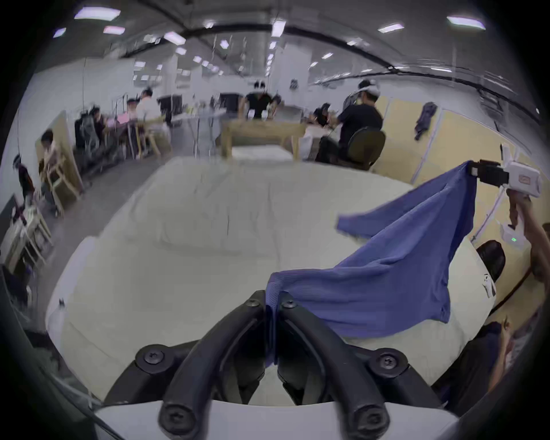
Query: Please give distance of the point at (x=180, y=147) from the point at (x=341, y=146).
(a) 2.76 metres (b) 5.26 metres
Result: a
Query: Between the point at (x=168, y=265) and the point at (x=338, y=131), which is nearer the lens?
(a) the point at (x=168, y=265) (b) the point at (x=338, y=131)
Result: a
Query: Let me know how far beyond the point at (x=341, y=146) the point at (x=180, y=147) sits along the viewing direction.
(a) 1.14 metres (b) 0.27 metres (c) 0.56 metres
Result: a
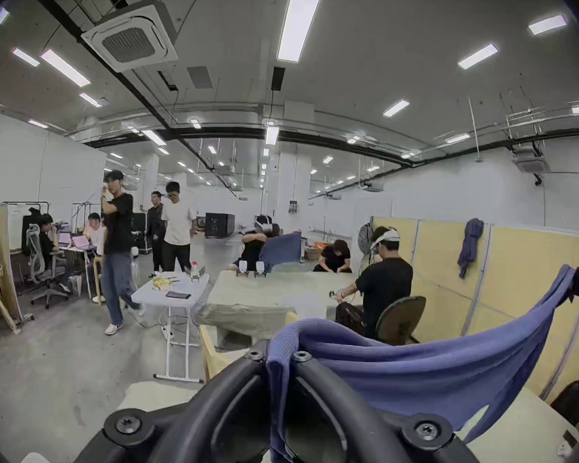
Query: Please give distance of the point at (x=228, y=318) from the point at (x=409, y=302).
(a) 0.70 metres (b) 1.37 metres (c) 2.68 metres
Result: b
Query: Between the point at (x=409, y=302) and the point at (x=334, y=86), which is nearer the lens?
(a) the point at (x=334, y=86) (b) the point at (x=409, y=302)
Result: b
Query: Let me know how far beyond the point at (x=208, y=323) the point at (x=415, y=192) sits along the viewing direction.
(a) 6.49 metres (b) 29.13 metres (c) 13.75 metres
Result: a
